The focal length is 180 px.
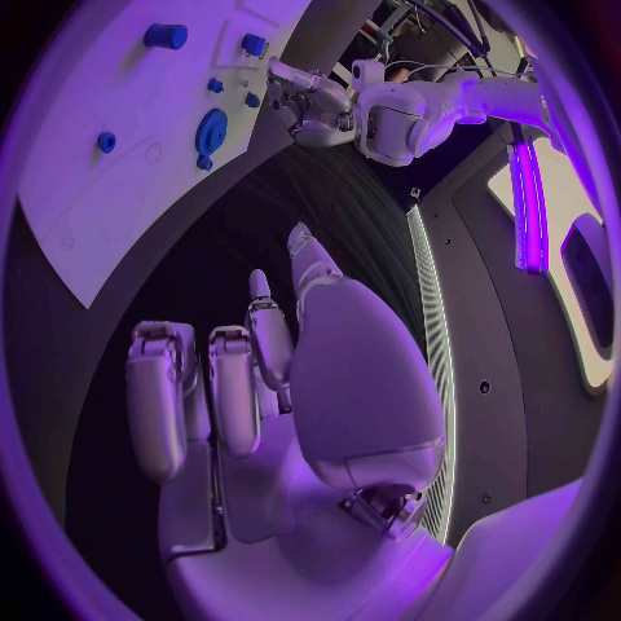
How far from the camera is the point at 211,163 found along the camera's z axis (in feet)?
0.710

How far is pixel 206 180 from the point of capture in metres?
0.276

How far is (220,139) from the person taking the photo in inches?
7.71

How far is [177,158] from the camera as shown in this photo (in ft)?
0.528

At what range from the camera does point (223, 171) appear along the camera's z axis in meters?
0.316

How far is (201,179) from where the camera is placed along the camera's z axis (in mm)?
241

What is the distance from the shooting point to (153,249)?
0.715ft

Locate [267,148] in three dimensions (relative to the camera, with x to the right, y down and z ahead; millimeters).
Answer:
(-124, -410, 453)

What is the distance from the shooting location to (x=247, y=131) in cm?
28.3

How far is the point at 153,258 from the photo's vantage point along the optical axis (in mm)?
228

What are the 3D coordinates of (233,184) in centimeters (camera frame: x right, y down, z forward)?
(-20.2, -27.8, 40.9)
